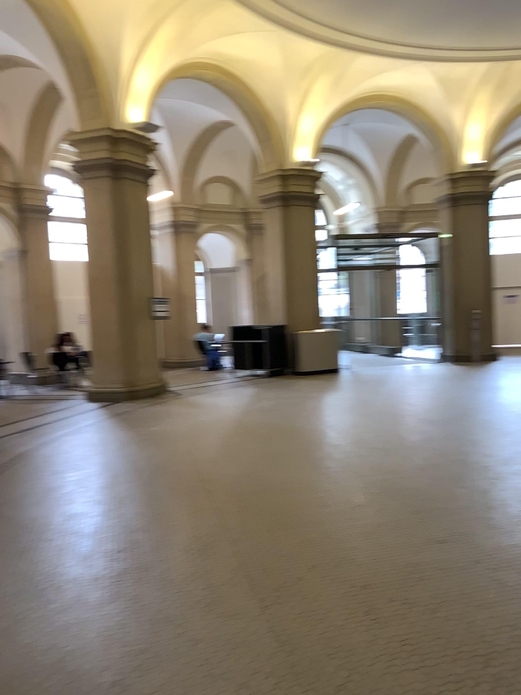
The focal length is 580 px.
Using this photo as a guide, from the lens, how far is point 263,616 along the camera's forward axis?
8.82ft

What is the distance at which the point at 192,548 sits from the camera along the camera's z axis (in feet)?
11.5

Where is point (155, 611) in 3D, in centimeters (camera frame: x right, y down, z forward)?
(-52, 128, 279)

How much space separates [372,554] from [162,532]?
1.37m

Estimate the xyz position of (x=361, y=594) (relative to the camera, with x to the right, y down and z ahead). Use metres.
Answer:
(0.49, 1.23, 2.85)

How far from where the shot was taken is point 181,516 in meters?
4.08

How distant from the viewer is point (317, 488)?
179 inches

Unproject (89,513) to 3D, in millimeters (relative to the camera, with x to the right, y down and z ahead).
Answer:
(-1252, 1220, 4203)

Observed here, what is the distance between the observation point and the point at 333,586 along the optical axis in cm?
294

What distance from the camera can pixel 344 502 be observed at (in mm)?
4207

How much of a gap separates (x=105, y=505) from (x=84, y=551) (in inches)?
32.5

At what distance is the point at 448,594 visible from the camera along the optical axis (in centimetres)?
283

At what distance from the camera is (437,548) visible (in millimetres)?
3355

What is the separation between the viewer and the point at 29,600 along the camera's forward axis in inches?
116
